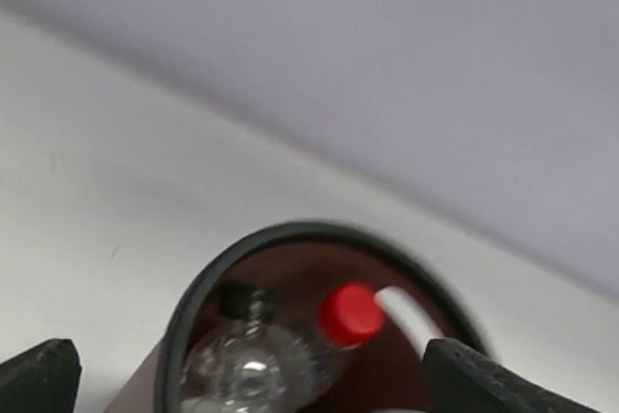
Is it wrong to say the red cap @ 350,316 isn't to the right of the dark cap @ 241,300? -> yes
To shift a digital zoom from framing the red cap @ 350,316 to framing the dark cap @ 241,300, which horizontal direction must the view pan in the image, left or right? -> left
